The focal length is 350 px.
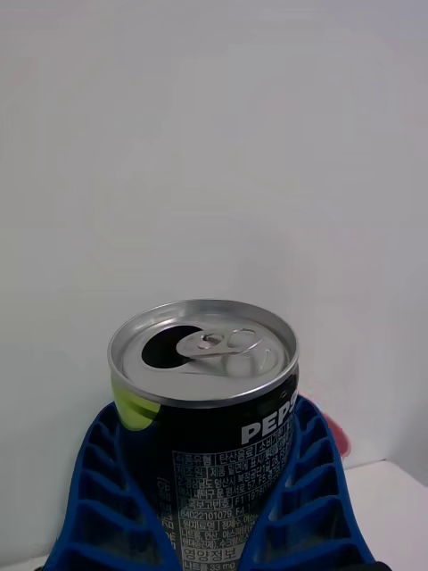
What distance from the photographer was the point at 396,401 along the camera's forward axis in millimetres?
811

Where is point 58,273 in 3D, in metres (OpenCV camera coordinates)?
(-0.150, -0.014, 0.340)

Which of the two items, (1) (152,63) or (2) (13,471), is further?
(2) (13,471)

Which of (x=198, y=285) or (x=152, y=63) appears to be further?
(x=198, y=285)

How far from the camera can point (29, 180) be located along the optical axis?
305 mm

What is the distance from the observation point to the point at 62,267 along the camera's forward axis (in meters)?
0.340

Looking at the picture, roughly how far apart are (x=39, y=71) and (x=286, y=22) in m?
0.264

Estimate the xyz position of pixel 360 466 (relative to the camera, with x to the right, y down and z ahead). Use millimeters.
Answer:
(359, 434, 844)

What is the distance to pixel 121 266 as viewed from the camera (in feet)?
1.221

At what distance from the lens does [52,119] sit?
11.75 inches

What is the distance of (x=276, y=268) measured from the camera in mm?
495

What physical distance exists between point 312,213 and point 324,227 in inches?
1.34

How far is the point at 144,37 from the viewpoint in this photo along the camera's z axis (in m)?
0.313

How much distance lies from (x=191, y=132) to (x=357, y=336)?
0.477 meters

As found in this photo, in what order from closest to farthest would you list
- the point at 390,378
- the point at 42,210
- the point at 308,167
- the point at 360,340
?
the point at 42,210
the point at 308,167
the point at 360,340
the point at 390,378

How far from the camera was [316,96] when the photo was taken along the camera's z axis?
428 millimetres

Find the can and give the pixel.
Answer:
[215,420]

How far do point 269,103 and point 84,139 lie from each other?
8.44 inches
